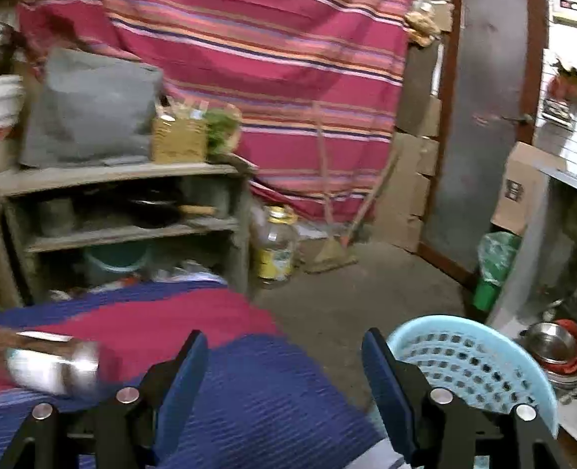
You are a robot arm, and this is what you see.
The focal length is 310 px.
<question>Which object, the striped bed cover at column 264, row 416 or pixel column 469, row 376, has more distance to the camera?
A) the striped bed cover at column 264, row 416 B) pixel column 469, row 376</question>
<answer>B)</answer>
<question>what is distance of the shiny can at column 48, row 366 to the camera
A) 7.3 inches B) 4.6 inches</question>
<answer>A)</answer>
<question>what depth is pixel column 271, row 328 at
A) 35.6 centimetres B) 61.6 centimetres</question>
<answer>A)</answer>
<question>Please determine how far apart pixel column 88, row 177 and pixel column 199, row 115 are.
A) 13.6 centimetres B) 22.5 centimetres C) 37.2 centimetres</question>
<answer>C)</answer>
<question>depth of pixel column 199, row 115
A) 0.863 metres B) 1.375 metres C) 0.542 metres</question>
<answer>A)</answer>
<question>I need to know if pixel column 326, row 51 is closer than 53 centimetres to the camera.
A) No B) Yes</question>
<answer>A)</answer>
